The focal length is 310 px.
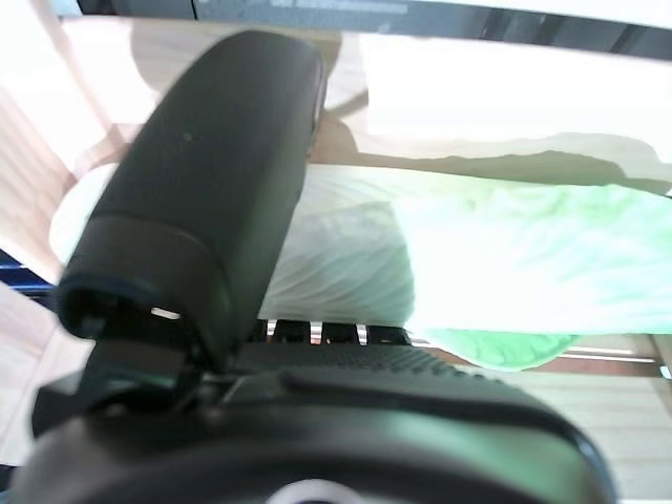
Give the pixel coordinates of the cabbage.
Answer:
(482, 252)

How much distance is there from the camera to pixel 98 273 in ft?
0.159

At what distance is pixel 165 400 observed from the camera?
5.1 centimetres

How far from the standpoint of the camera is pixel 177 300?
0.050 meters
